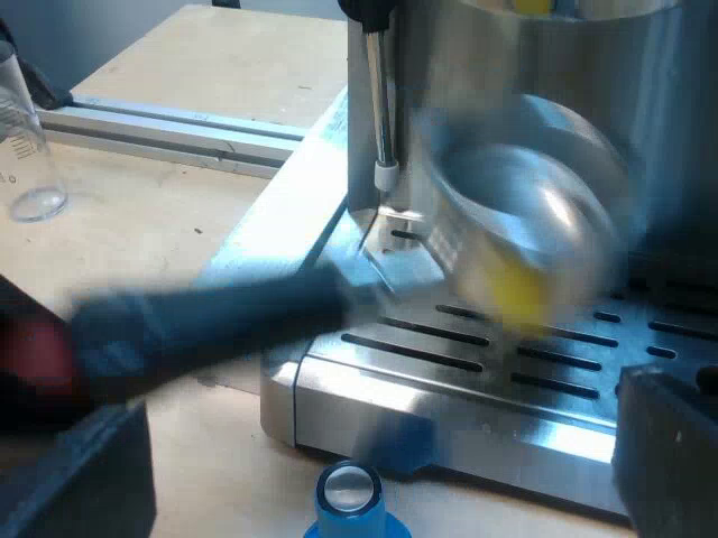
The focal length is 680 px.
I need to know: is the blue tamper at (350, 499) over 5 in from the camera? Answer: yes
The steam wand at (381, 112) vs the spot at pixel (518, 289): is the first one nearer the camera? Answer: no
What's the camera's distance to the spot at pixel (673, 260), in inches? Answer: 13.5
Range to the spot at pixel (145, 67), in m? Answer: 0.650
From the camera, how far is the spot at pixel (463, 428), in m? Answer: 0.285
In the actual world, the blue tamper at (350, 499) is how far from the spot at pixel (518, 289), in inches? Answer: 4.3
